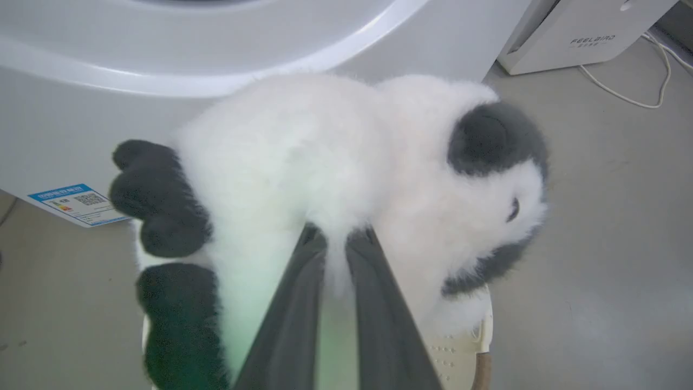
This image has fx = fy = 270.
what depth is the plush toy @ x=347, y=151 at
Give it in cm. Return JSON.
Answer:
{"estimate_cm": 9.3}
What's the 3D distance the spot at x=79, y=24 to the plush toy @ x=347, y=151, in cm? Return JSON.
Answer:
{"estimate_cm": 25.6}
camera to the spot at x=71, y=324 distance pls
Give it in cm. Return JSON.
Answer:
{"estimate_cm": 36.0}
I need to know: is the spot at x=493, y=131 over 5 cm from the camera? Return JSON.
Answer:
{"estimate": true}
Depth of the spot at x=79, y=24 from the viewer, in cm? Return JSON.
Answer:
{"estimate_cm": 19.3}
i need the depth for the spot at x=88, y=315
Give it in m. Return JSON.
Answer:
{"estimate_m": 0.367}
